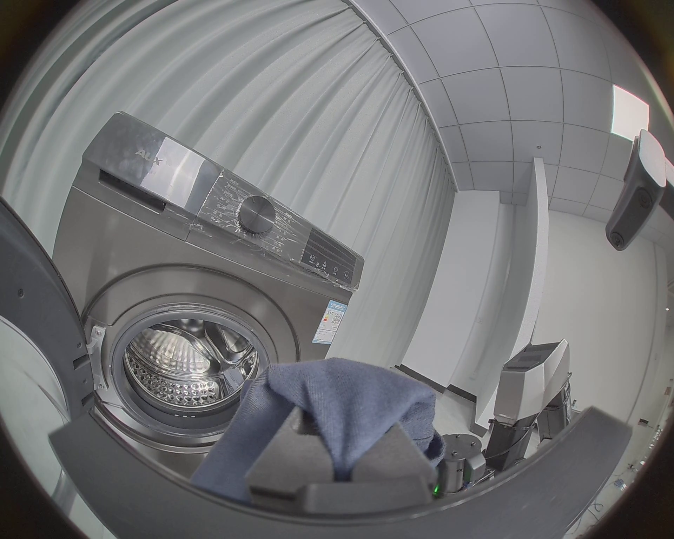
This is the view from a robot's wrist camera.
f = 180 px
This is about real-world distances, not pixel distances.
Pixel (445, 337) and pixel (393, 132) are 7.7 ft apart.
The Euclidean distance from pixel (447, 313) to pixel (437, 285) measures 1.3 ft.
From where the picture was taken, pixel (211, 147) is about 1.8 ft away.
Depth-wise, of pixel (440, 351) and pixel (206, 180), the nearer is pixel (206, 180).
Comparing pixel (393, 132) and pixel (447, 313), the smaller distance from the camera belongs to pixel (393, 132).
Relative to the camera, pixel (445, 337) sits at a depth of 6.7 ft.
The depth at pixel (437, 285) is 7.6 ft.
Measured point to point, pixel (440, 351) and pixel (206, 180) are 8.6 ft apart.
